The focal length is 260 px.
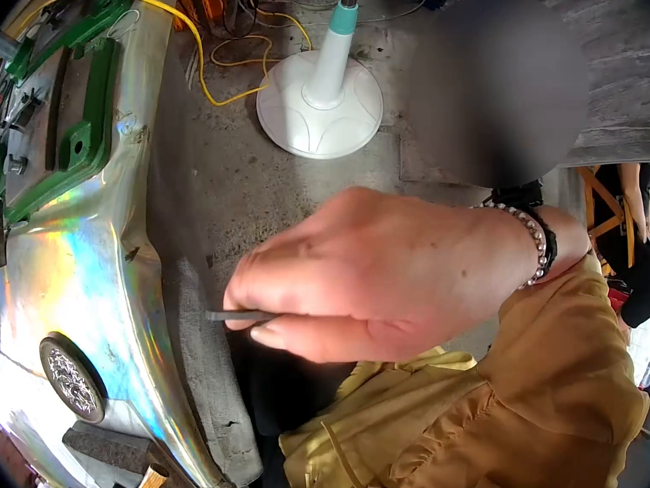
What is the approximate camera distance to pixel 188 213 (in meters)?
0.337

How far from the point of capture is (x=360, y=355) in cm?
8.9

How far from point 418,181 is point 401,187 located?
60mm

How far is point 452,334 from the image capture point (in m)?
0.090

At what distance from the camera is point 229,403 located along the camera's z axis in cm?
26.1

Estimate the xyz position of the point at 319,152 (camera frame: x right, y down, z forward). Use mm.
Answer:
(-16, -247, 677)

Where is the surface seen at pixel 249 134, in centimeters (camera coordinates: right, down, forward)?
(-21.7, -31.3, 67.9)

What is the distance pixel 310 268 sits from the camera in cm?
7.4

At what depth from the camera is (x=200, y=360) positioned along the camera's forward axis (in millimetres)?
247

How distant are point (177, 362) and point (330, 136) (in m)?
0.629

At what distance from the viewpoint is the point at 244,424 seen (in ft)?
0.887

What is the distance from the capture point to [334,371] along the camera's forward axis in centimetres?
30.5

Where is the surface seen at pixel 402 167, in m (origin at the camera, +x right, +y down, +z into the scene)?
(0.237, -0.236, 0.753)

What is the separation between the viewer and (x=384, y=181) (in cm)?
76.0
